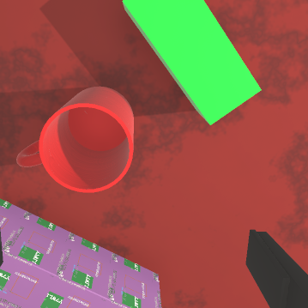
<question>If the gripper were to line up with the mug near (86, 142), would it shift left or right? Return JSON.</question>
<answer>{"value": "left"}</answer>
<question>If the gripper were to line up with the block near (190, 43), would it shift left or right? Return JSON.</question>
<answer>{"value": "right"}</answer>
<question>If the gripper were to line up with the box near (69, 291), would it shift left or right? Return JSON.</question>
<answer>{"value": "left"}</answer>
<question>Along the approach direction, how far is the block near (190, 43) past the fingertips in inches? Return JSON.</question>
<answer>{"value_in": 6.2}</answer>
<question>How much further along its pointing direction must the tool tip go to reach the level of the mug near (86, 142) in inches? Return JSON.</question>
<answer>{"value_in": 8.8}</answer>
<question>Need depth of the box near (69, 291) from the camera. (in inches) Return JSON.</question>
<answer>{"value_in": 12.2}</answer>
